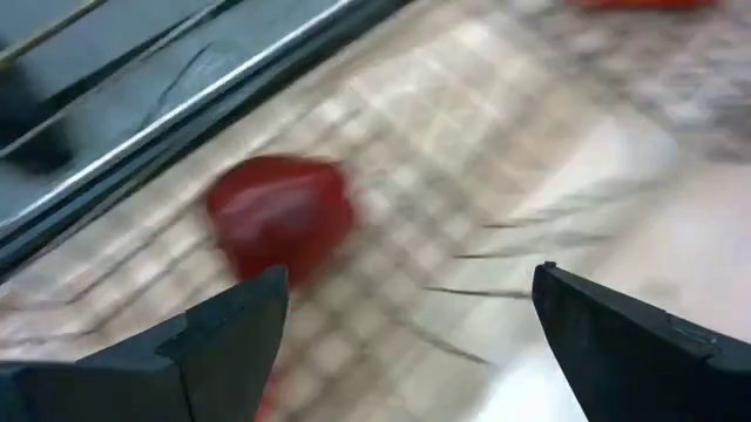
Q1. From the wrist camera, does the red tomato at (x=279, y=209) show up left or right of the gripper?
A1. left

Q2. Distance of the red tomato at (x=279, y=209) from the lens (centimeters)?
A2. 19.0

